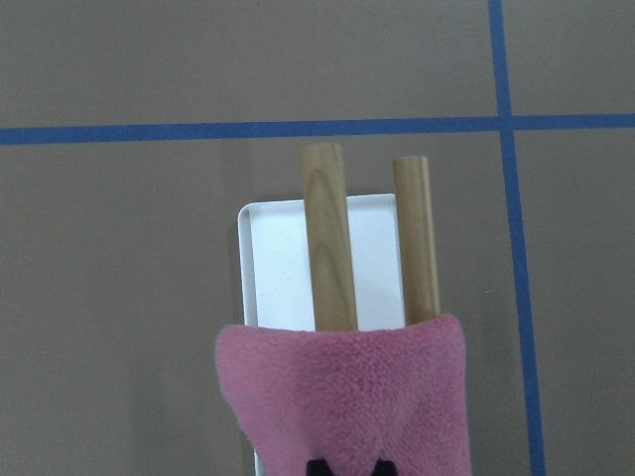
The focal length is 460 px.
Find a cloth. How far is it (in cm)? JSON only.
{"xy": [353, 401], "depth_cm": 13.5}
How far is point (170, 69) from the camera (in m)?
0.28
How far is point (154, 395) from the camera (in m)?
0.27
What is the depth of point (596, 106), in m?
0.32
